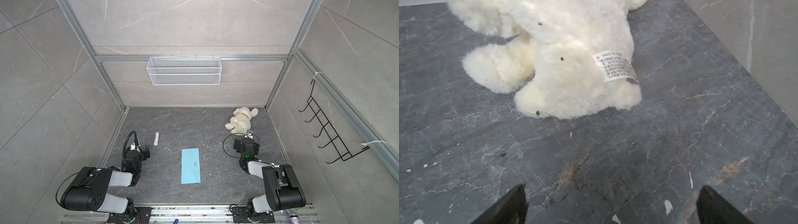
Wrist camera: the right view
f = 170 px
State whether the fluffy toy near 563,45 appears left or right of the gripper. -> left
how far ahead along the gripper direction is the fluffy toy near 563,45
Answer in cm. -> Looks like 6.4 centimeters.
